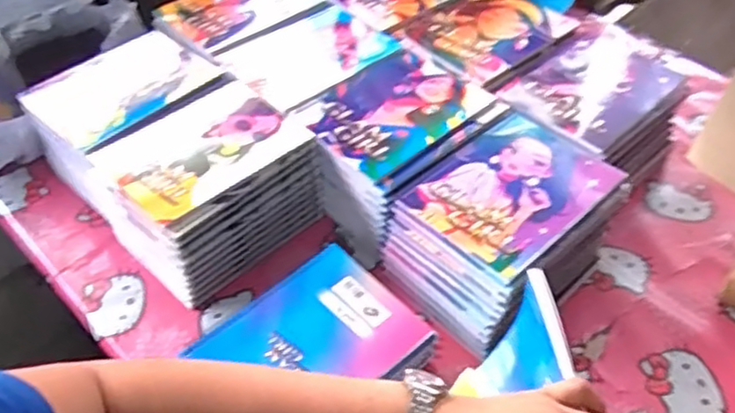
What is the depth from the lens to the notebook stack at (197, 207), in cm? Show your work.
Edges: (37, 123), (323, 213)
Actual size across the view ~ 34.9 cm
Size in pixels = sqrt((323 - 37)**2 + (213 - 123)**2) = 300 px
Focal length ~ 680 px
Depth = focal length * actual size / size in pixels = 680 * 34.9 / 300 = 79.1 cm
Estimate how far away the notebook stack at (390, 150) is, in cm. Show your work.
Edges: (491, 94), (354, 256)
Actual size across the view ~ 26.0 cm
Size in pixels = sqrt((491 - 354)**2 + (256 - 94)**2) = 212 px
Depth = focal length * actual size / size in pixels = 680 * 26.0 / 212 = 83.4 cm
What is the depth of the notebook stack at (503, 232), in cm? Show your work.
Edges: (573, 143), (423, 312)
Actual size across the view ~ 25.0 cm
Size in pixels = sqrt((573 - 423)**2 + (312 - 143)**2) = 226 px
Depth = focal length * actual size / size in pixels = 680 * 25.0 / 226 = 75.2 cm
